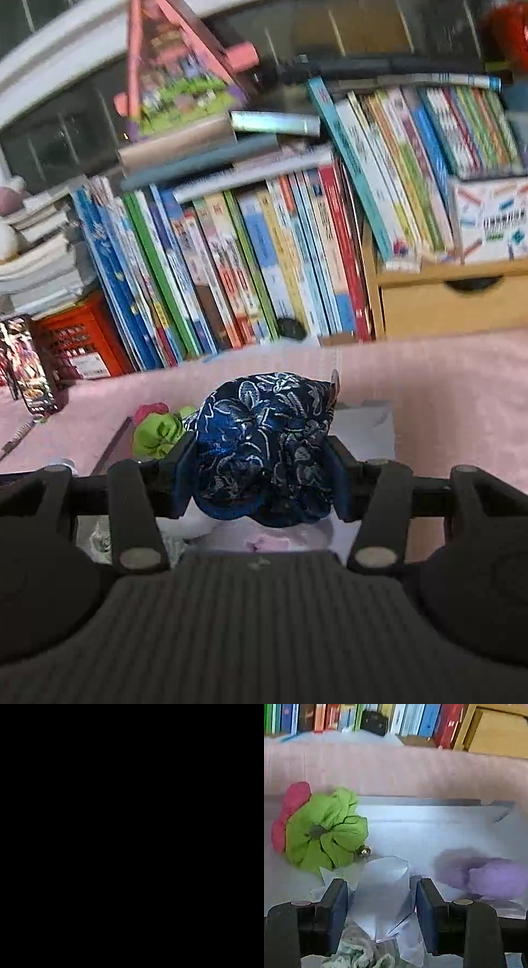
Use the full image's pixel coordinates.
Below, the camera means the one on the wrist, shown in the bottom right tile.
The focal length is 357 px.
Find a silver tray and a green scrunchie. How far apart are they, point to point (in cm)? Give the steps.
Silver tray: at (511, 830), depth ≈ 39.2 cm
Green scrunchie: at (325, 837), depth ≈ 29.4 cm
Difference across the image ≈ 19.5 cm
Depth difference = 39.2 - 29.4 = 9.8 cm
Straight-line distance = √(difference across the image² + depth difference²) = √(19.5² + 9.8²) = 21.8 cm
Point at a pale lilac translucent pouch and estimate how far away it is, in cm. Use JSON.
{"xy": [384, 897], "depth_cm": 13.6}
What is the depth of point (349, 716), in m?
0.495
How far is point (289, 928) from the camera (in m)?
0.083
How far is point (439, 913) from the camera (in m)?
0.102
